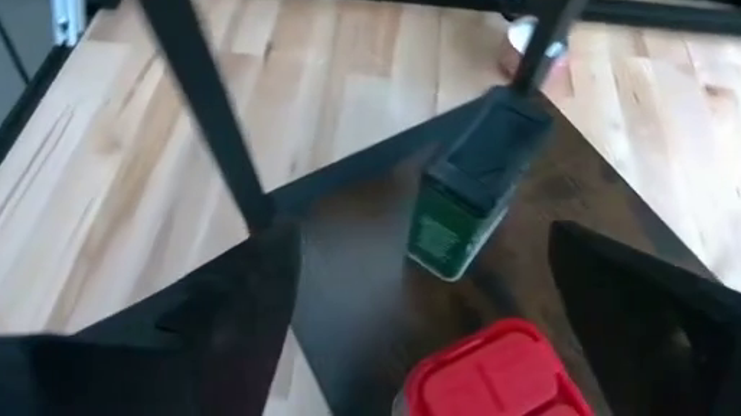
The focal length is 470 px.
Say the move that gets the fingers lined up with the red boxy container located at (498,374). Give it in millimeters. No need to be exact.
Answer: Relative to where the gripper currently aims, the red boxy container lies 23 millimeters to the right and 51 millimeters down.
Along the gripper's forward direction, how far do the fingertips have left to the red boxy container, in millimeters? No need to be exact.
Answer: Ignoring sideways offset, the red boxy container is ahead of the fingertips along the approach axis by 10 millimeters.
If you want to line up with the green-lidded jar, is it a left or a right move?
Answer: Relative to the end effector, the green-lidded jar falls on the right.
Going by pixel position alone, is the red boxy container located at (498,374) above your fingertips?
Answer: No.
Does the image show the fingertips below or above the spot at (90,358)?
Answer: In the image, the fingertips are above the spot at (90,358).
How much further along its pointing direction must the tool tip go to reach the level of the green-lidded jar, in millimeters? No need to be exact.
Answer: The approach depth from the fingertips to the green-lidded jar is about 63 millimeters.
